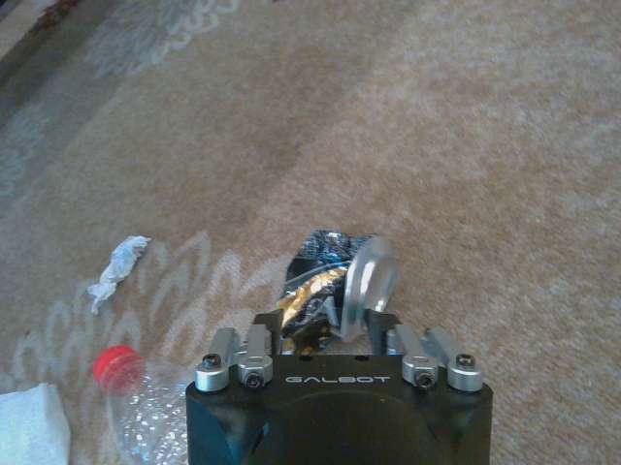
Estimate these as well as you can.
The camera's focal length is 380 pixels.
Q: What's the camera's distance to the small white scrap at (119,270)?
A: 14.6 inches
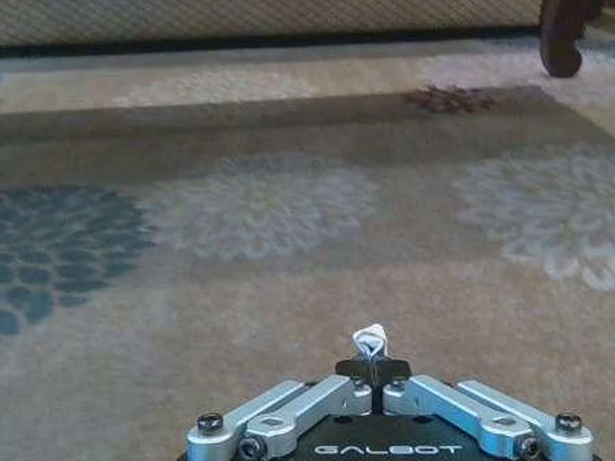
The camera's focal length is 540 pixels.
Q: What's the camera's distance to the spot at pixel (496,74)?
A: 51.6 inches
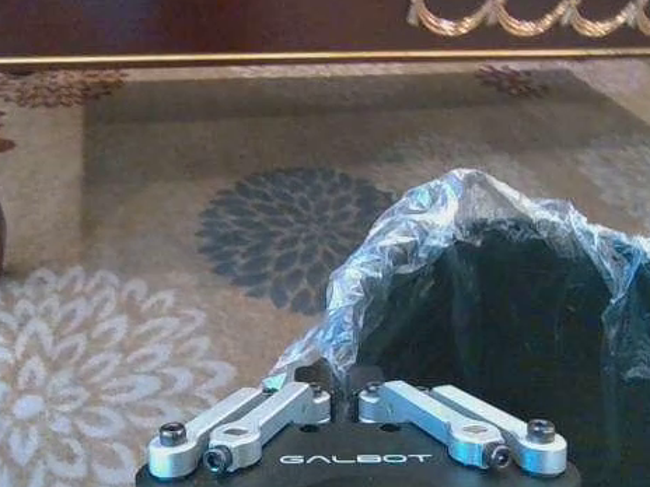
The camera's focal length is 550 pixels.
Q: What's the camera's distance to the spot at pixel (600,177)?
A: 45.2 inches
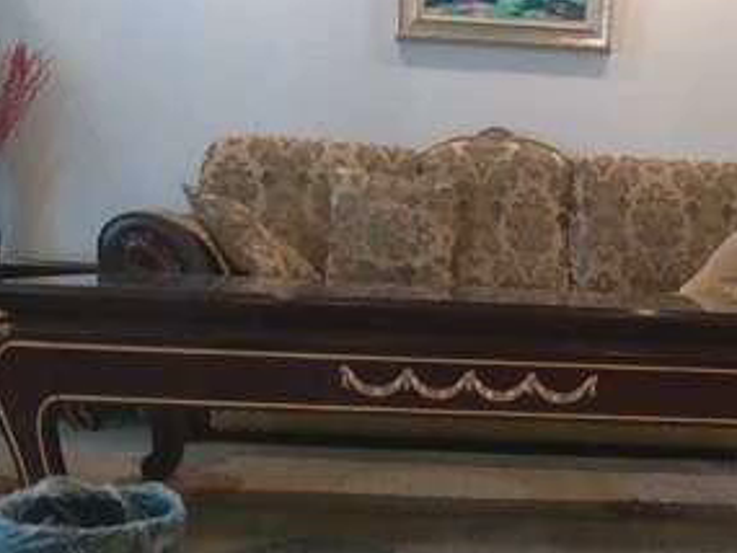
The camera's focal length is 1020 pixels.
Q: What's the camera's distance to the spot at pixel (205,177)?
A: 144.0 inches
